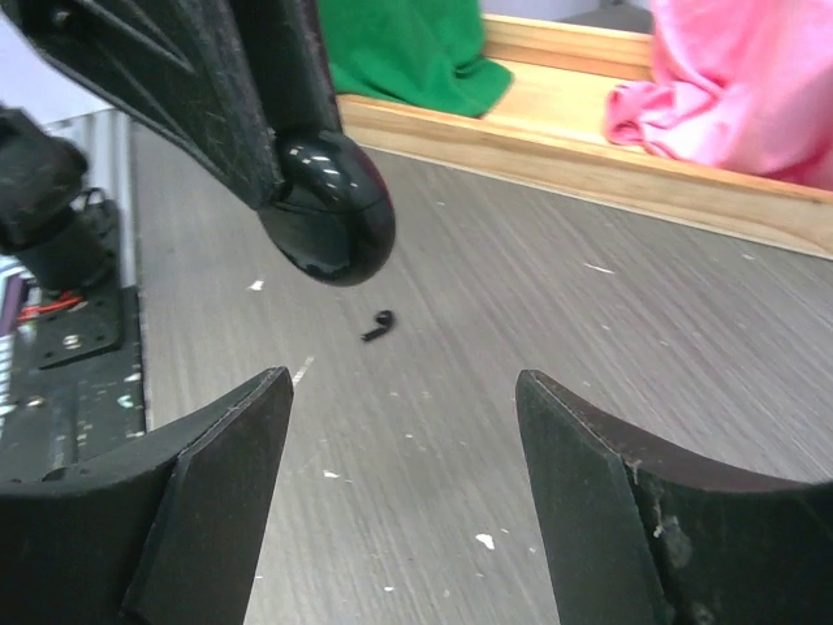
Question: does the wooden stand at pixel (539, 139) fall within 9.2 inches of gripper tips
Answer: no

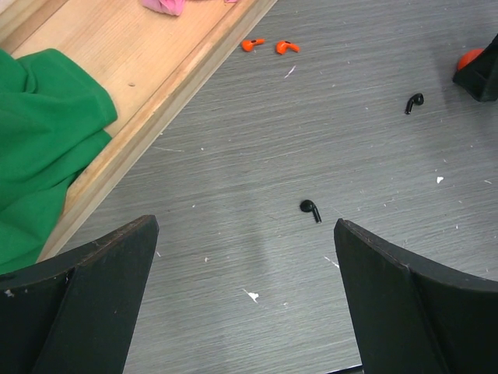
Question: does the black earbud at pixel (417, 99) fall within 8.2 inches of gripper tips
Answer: no

